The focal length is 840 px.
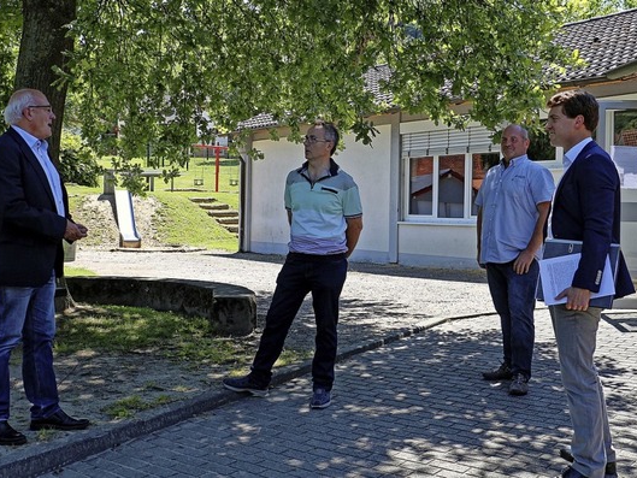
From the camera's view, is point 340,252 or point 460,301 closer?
point 340,252

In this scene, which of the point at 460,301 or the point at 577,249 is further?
the point at 460,301

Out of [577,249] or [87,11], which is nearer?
[577,249]

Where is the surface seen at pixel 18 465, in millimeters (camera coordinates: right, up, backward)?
(-1587, -1198, -4414)

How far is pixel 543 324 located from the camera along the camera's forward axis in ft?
33.3

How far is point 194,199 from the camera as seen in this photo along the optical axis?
109 feet

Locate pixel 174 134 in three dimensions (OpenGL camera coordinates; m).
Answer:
(-1.58, 1.15, -9.13)

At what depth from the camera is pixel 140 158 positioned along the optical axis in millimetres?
8983

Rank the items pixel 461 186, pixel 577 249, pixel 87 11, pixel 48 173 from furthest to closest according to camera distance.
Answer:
pixel 461 186, pixel 87 11, pixel 48 173, pixel 577 249

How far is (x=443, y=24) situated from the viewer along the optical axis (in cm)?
912

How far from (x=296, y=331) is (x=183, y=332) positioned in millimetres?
1342

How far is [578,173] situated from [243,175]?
2159 centimetres

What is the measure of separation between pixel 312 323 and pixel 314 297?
394 cm

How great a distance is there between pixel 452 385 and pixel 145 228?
75.0ft

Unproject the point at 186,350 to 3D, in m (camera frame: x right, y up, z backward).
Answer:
(-1.22, -1.03, -7.70)

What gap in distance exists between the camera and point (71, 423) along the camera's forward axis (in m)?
5.09

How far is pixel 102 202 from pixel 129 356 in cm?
2276

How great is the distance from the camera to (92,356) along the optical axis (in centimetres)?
746

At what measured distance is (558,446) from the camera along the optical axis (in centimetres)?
506

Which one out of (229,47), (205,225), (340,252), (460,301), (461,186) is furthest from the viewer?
(205,225)

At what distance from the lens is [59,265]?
5246 millimetres

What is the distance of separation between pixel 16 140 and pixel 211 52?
6029 millimetres

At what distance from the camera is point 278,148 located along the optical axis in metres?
24.2
